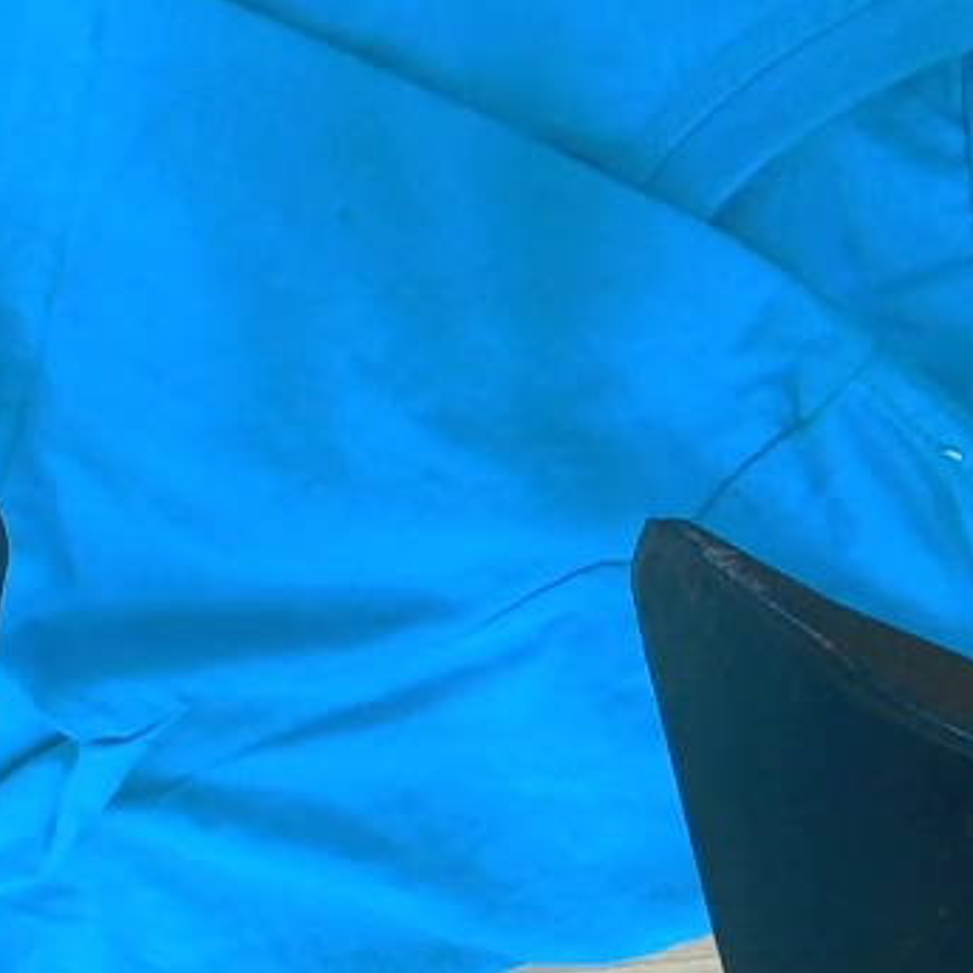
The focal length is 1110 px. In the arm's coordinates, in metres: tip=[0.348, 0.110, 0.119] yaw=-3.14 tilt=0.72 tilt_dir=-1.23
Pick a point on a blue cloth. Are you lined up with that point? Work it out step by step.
Blue cloth: at (357, 168)
Spot straight below the gripper: (445, 399)
Error right in the picture ≈ -0.020 m
Error up in the picture ≈ 0.050 m
Picture right, in the arm's axes = (cos(yaw), sin(yaw)) = (cos(-3.14), sin(-3.14)) = (-1.000, -0.002)
Picture up, in the arm's axes = (-sin(yaw), cos(yaw)) = (0.002, -1.000)
Move = error right · picture right + error up · picture up = -0.020 · (-1.000, -0.002) + 0.050 · (0.002, -1.000) = (0.020, -0.050) m
New position = tip + move = (0.348, 0.110) + (0.020, -0.050) = (0.368, 0.060) m
Length of the move = √(0.020² + (-0.050)²) = 0.054 m
Lined up (within 0.02 m)? 0.054 ≥ 0.02, so no
